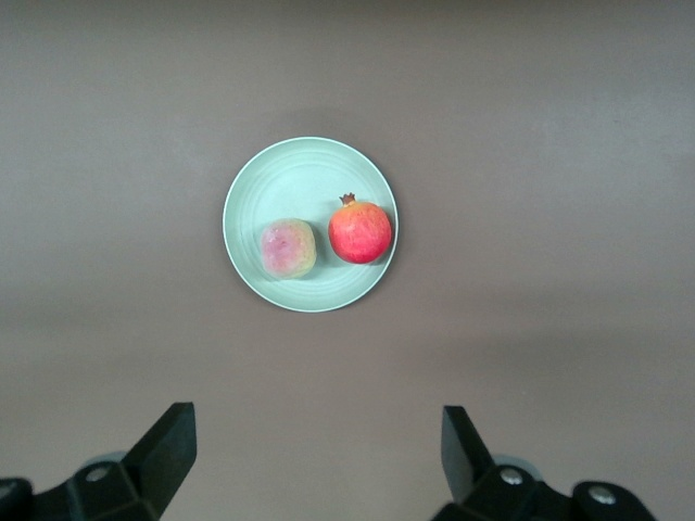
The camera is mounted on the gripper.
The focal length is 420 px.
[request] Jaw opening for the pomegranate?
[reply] 80 millimetres.
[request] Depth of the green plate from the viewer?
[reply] 552 millimetres.
